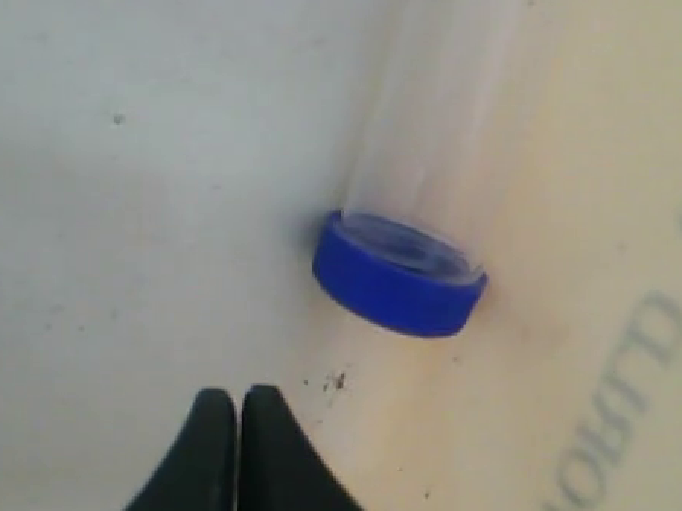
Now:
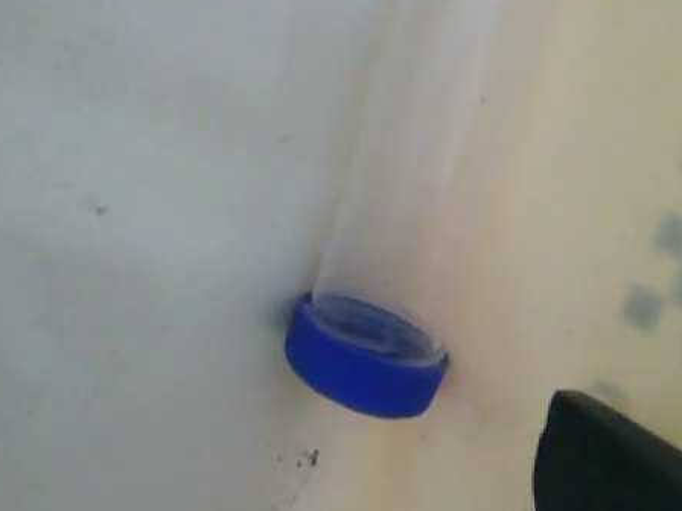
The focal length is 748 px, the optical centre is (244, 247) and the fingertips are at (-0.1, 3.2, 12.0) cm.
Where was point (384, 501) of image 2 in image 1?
[414, 423]
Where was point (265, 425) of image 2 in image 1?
[291, 346]
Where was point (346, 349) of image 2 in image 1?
[379, 265]
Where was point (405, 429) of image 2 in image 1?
[438, 350]
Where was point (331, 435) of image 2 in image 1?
[360, 356]
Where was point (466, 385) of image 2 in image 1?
[505, 305]
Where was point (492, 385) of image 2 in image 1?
[533, 304]
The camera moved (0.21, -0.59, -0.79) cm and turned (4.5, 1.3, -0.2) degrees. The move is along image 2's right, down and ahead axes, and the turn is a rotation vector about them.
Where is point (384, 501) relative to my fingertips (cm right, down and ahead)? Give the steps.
Match in image 1: (414, 423)
Lens distortion: small
With the camera's turn undone = (414, 423) rotated by (-4.5, -1.3, 0.2) degrees = (399, 486)
Parallax in x = 399 - 384 = 15 px
Pixels from centre = 399 - 244 = 155 px
Depth = (focal length × move right - pixels from centre × move ahead) / parallax = (748 × 0.21 - 155 × (-0.79)) / 15 = (157.08 - (-122.45)) / 15 = 279.53 / 15 = 18.6 cm
Right of the camera = (x - centre x) × depth / focal length = (384 - 244) × 18.6 / 748 = 3.5 cm
Down from the camera = (y - centre y) × depth / focal length = (501 - 247) × 18.6 / 748 = 6.3 cm
From the fingertips = (right, down, depth) - fingertips = (3.5, 6.3, 18.6) - (-0.1, 3.2, 12.0) = (3.6, 3.1, 6.6) cm
Between the fingers? no
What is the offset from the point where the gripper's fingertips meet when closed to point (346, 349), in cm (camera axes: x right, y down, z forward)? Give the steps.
Match in image 1: (379, 265)
Lens distortion: small
With the camera's turn undone = (379, 265) rotated by (-4.5, -1.3, 0.2) degrees = (362, 324)
Parallax in y = 324 - 349 = -25 px
Pixels from centre = 324 - 247 = 77 px
Depth = (focal length × move down - pixels from centre × move ahead) / parallax = (748 × (-0.59) - 77 × (-0.79)) / (-25) = (-441.32 - (-60.83)) / (-25) = -380.49 / (-25) = 15.2 cm
Right of the camera = (x - centre x) × depth / focal length = (346 - 244) × 15.2 / 748 = 2.1 cm
Down from the camera = (y - centre y) × depth / focal length = (349 - 247) × 15.2 / 748 = 2.1 cm
From the fingertips = (right, down, depth) - fingertips = (2.1, 2.1, 15.2) - (-0.1, 3.2, 12.0) = (2.2, -1.1, 3.2) cm
Between the fingers? no
